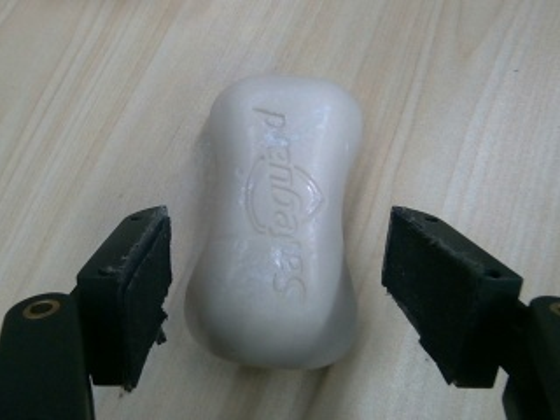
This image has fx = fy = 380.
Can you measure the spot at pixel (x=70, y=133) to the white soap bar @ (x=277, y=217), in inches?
3.9in
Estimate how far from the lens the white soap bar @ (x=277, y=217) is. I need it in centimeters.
10.7cm
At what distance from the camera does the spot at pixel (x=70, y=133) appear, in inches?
5.8in
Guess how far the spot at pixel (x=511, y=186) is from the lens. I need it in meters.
0.145m
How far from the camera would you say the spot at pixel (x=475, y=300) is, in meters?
0.071m
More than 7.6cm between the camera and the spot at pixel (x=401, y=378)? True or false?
true
